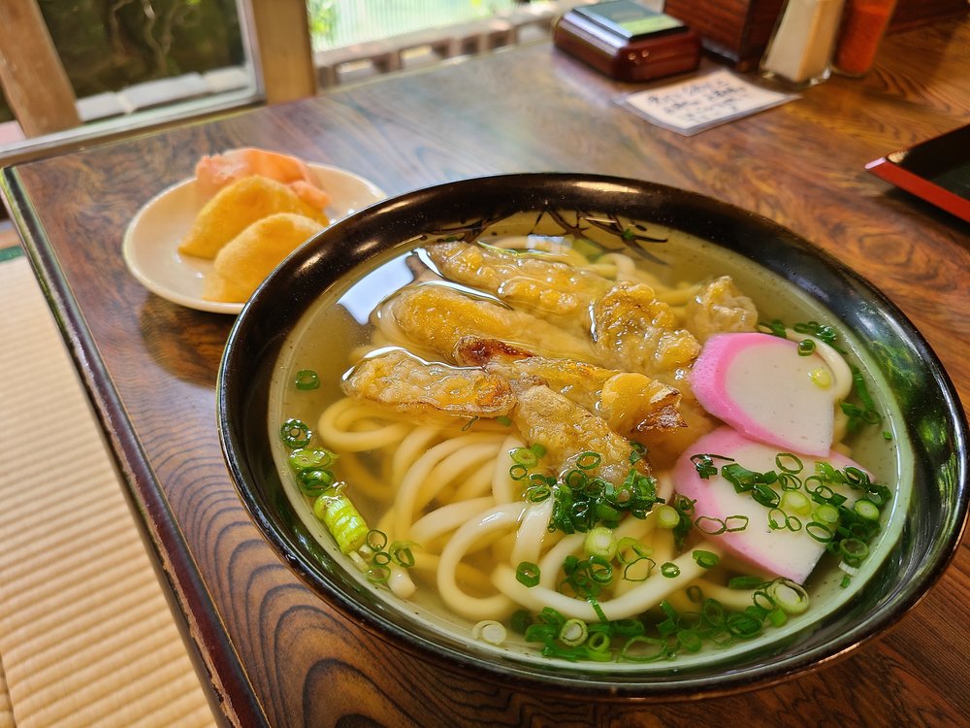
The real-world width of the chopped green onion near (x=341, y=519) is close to 10mm.
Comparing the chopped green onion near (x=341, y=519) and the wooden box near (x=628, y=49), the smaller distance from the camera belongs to the chopped green onion.
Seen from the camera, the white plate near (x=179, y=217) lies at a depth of 430mm.
